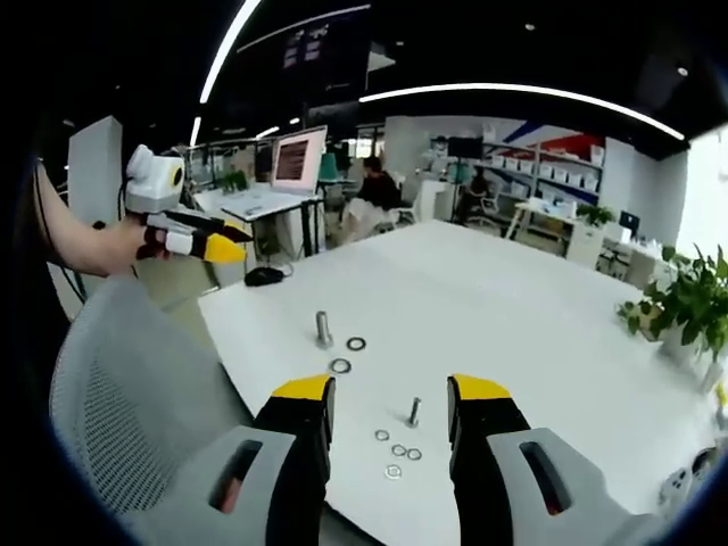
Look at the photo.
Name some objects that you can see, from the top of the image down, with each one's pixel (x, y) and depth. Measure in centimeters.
laptop: [297, 156]; 79.8 cm
white storage bin: [524, 166]; 413.4 cm
white storage bin: [560, 174]; 362.0 cm
black computer mouse: [259, 276]; 58.7 cm
white desk: [412, 308]; 53.3 cm
silver metal bolt: [324, 340]; 40.4 cm
metal washer: [355, 344]; 42.1 cm
metal washer: [338, 365]; 37.0 cm

